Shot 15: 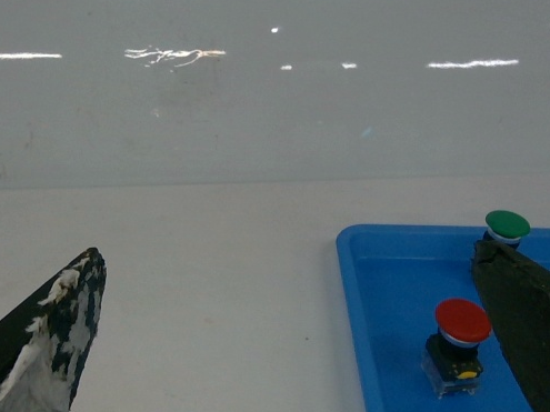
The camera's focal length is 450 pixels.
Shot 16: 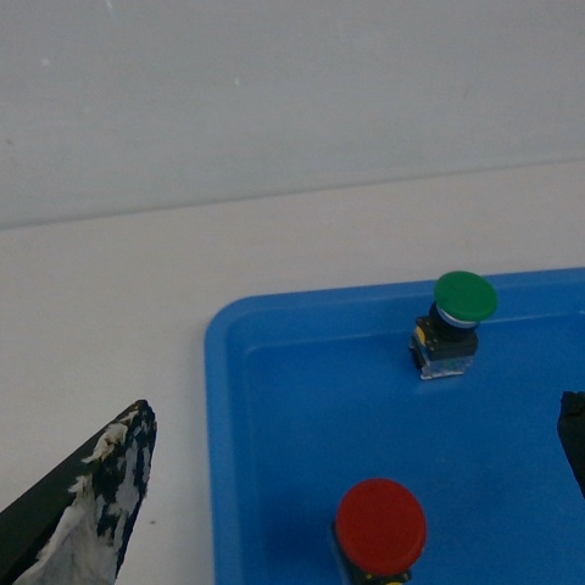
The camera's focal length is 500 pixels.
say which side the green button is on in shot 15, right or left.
Right.
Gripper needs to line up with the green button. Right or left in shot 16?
Right.
